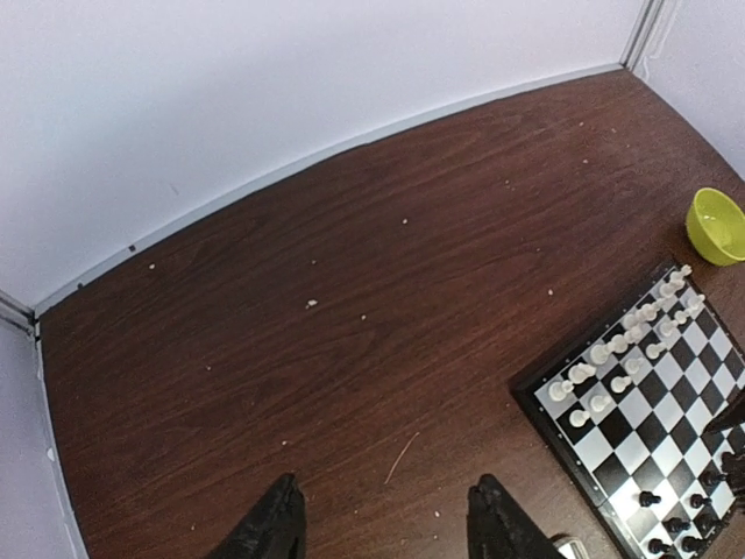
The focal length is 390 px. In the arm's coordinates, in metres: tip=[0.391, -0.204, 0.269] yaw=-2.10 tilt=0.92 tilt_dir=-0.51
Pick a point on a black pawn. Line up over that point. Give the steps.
Black pawn: at (647, 500)
Spot straight below the gripper: (392, 487)
Error right in the picture ≈ 0.244 m
Error up in the picture ≈ -0.038 m
Picture right, in the arm's axes = (cos(yaw), sin(yaw)) = (cos(-2.10), sin(-2.10)) = (-0.505, -0.863)
Picture up, in the arm's axes = (-sin(yaw), cos(yaw)) = (0.863, -0.505)
Move = error right × picture right + error up × picture up = 0.244 × (-0.505, -0.863) + (-0.038) × (0.863, -0.505) = (-0.156, -0.191) m
Target = tip + move = (0.391, -0.204) + (-0.156, -0.191) = (0.235, -0.395) m
Length of the move = √((-0.156)² + (-0.191)²) = 0.247 m
Lined up before the move (within 0.02 m)? 0.247 ≥ 0.02, so no
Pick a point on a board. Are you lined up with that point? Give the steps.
Board: at (647, 443)
Spot straight below the gripper: (392, 487)
Error right in the picture ≈ 0.252 m
Error up in the picture ≈ 0.017 m
Picture right, in the arm's axes = (cos(yaw), sin(yaw)) = (cos(-2.10), sin(-2.10)) = (-0.505, -0.863)
Picture up, in the arm's axes = (-sin(yaw), cos(yaw)) = (0.863, -0.505)
Move = error right × picture right + error up × picture up = 0.252 × (-0.505, -0.863) + 0.017 × (0.863, -0.505) = (-0.113, -0.226) m
Target = tip + move = (0.391, -0.204) + (-0.113, -0.226) = (0.278, -0.430) m
Length of the move = √((-0.113)² + (-0.226)²) = 0.253 m
Lined up (within 0.02 m)? 0.253 ≥ 0.02, so no
